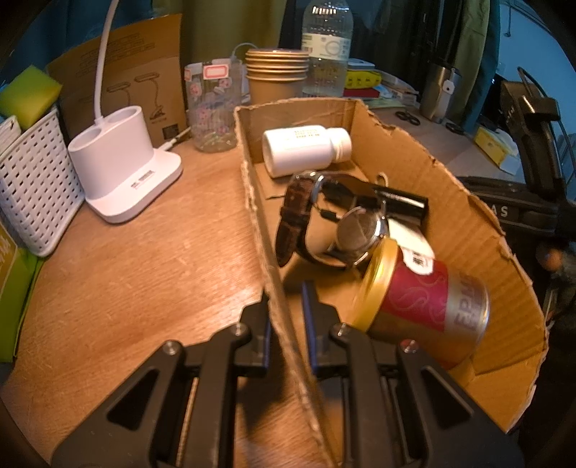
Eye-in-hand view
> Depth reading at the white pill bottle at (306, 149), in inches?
6.8 inches
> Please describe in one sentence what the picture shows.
The picture shows a dark gripper at an open cardboard box holding several objects, on a wood-toned table with various other items in the background.
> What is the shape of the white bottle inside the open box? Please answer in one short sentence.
The white bottle is cylindrical.
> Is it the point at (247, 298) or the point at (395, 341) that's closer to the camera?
the point at (395, 341)
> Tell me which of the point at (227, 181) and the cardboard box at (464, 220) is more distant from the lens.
the point at (227, 181)
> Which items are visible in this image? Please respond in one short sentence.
Visible items include an open cardboard box, a white bottle, sunglasses, a watch, a jar, paper cups, a plastic bottle and a white lamp base.
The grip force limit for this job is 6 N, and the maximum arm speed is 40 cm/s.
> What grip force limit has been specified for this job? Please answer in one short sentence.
The specified grip force limit is 6 N.
